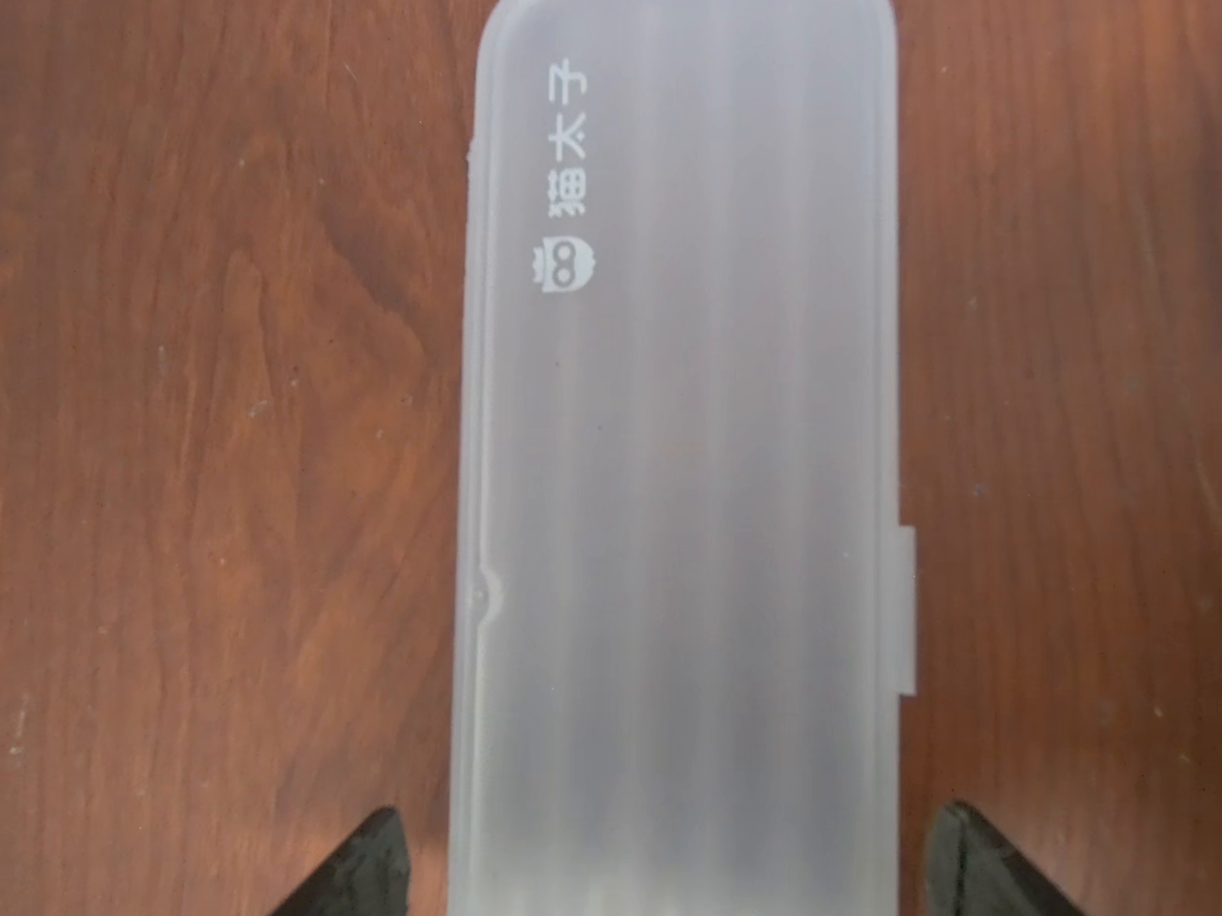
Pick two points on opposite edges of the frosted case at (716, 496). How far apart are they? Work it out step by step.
True span ≈ 8.3 cm
Edges: (459, 490), (898, 501)
Span in pixels = √((898 − 459)² + (501 − 490)²) = 439 px
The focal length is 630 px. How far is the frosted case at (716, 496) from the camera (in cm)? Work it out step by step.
Depth = focal length × true span / span in pixels = 630 × 8.3 / 439 = 11.9 cm
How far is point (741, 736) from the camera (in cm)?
11.1
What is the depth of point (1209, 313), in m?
0.11
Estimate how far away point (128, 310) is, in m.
0.14
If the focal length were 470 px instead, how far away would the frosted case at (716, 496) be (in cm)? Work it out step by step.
Depth = focal length × true span / span in pixels = 470 × 8.3 / 439 = 8.9 cm
